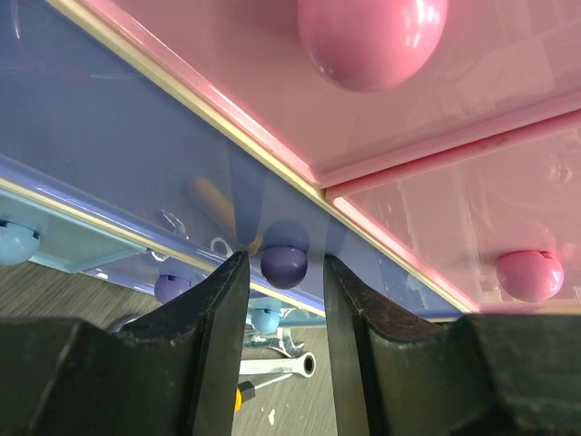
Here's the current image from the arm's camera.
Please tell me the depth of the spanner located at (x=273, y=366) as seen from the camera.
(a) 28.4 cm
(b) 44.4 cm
a
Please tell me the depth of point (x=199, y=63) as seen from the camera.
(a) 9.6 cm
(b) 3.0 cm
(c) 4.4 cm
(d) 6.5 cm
d
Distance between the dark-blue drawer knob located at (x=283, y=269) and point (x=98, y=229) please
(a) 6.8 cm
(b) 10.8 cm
a
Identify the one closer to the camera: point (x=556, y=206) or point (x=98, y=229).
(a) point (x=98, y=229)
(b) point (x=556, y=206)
b
